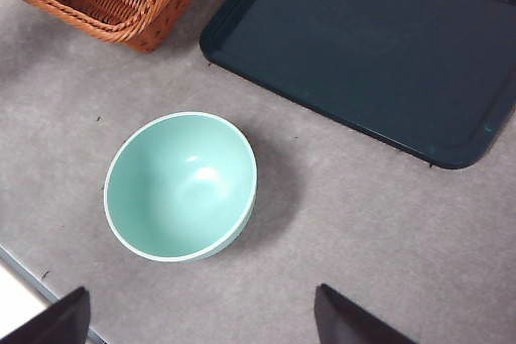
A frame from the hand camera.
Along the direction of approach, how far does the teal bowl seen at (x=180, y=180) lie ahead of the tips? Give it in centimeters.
26.1 cm
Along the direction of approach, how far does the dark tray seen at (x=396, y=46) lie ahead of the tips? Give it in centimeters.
29.6 cm
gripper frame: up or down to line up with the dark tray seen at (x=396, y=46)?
up
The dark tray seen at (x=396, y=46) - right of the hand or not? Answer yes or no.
yes
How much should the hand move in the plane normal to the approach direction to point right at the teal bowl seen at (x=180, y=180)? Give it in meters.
left by 0.018 m, then down by 0.059 m
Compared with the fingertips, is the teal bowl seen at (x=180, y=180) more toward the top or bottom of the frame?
top
